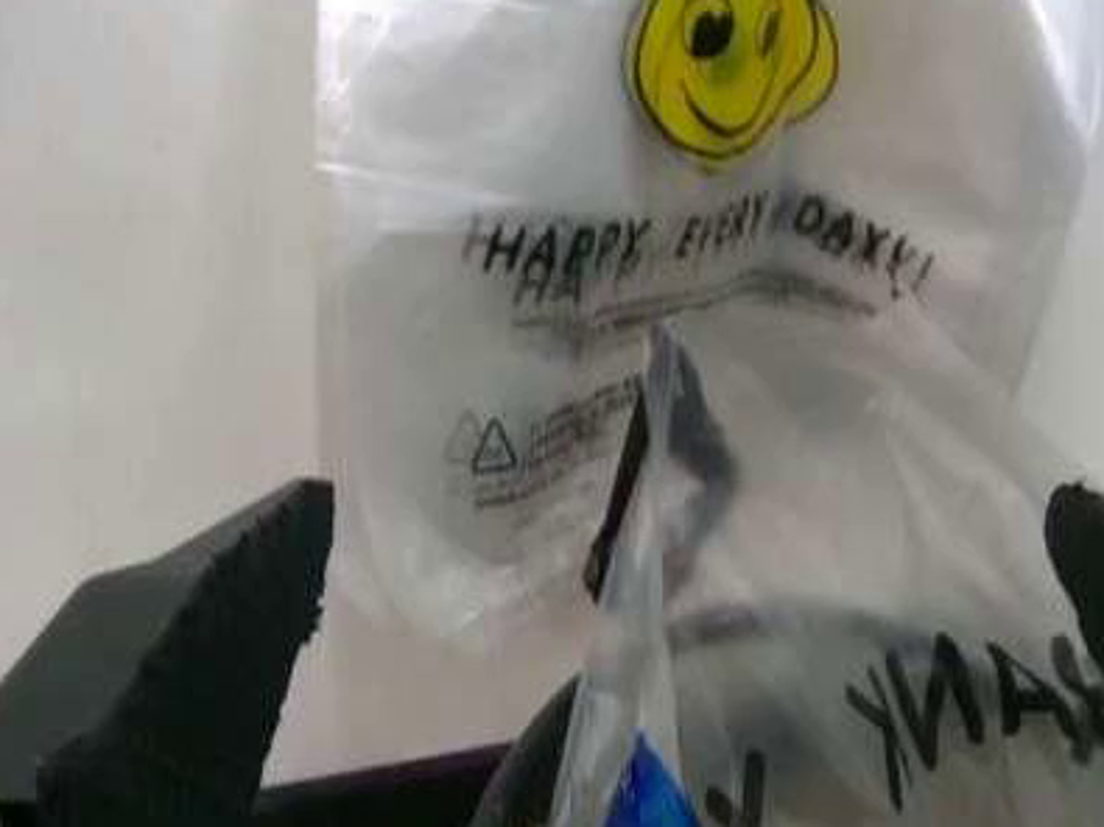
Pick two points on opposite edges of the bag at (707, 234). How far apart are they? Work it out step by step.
Actual size ≈ 28.1 cm
Edge pixels: (331, 234), (1060, 234)
Size in pixels = 1060 − 331 = 729 px
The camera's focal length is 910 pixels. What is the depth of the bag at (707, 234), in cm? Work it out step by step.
Distance from the camera = focal length × actual size ÷ size in pixels = 910 × 28.1 ÷ 729 = 35.1 cm
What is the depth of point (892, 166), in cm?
37.7
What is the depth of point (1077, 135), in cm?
35.0
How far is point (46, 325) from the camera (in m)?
0.32
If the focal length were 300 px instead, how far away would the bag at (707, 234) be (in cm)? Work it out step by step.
Distance from the camera = focal length × actual size ÷ size in pixels = 300 × 28.1 ÷ 729 = 11.6 cm
